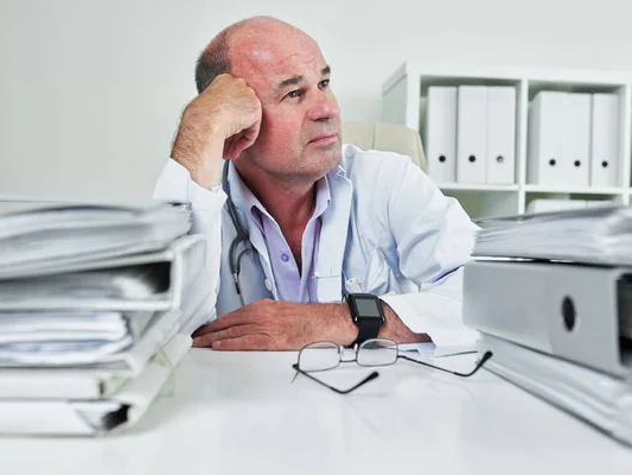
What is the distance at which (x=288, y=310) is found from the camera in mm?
972

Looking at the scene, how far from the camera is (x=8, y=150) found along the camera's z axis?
2.36 metres

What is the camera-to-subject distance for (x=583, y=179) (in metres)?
2.27

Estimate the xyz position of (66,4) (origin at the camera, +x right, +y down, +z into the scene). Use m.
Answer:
(-1.03, -0.96, 2.35)

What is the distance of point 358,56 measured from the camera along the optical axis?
8.19 feet

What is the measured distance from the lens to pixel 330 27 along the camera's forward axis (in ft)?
8.11

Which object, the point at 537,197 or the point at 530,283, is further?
the point at 537,197

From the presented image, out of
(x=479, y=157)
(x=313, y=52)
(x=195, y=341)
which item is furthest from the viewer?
(x=479, y=157)

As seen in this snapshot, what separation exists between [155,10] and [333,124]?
134 centimetres

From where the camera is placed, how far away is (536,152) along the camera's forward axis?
7.37 ft

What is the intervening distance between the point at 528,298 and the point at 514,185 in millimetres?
1873

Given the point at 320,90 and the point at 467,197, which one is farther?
the point at 467,197

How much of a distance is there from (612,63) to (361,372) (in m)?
2.53

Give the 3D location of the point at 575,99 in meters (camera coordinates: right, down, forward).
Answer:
(1.00, -0.53, 2.25)

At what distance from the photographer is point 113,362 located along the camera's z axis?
0.39 meters

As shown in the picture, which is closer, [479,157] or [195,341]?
[195,341]

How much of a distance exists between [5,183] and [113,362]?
231 cm

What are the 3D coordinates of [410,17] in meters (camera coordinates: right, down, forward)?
(0.41, -0.95, 2.51)

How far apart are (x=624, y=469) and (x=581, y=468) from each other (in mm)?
25

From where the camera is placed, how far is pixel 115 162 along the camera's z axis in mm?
2399

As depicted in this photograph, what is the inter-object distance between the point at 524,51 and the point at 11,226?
2.60 m

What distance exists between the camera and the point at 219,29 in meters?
2.41

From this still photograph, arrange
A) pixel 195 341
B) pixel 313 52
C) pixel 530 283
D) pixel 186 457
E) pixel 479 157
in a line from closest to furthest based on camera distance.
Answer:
pixel 186 457 < pixel 530 283 < pixel 195 341 < pixel 313 52 < pixel 479 157
